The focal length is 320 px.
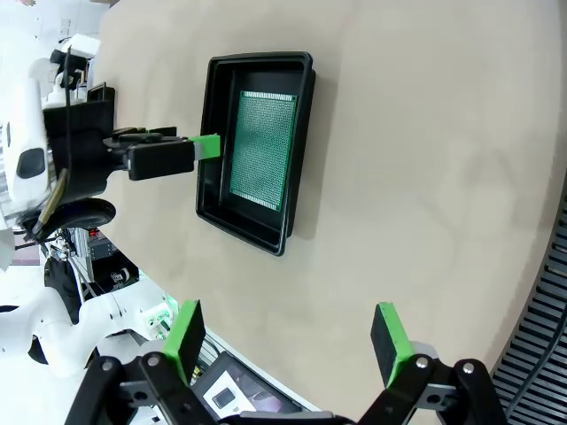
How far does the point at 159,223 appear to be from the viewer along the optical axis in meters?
0.519

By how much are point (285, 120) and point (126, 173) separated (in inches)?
16.78

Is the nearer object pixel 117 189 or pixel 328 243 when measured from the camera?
pixel 328 243

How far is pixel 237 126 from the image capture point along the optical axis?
0.350 metres

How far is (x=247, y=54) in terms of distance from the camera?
0.282 m

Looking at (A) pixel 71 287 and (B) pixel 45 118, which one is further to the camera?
(A) pixel 71 287

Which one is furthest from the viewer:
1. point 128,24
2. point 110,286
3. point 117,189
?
point 110,286

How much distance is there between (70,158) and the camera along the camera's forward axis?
0.709ft

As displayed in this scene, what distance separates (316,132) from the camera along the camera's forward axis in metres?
0.284

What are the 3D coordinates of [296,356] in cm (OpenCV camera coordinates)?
(1.7, 16.4, 35.8)

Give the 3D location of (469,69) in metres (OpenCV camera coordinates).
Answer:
(0.137, -0.111, 0.185)

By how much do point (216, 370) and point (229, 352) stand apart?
0.054 metres

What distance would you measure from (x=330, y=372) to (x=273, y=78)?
324 millimetres

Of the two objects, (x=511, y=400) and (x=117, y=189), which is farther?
(x=117, y=189)

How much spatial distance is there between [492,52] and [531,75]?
0.110ft

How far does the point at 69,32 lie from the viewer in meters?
2.219

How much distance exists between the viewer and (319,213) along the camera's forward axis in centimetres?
30.0

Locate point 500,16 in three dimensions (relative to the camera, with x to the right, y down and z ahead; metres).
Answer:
(0.159, -0.150, 0.156)

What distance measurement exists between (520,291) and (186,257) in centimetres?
43.8

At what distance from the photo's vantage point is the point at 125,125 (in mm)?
558

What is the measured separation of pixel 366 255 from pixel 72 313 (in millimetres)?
1998

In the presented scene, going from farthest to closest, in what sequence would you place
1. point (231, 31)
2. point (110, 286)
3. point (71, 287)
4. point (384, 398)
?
point (110, 286)
point (71, 287)
point (231, 31)
point (384, 398)

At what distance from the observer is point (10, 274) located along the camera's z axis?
2115mm
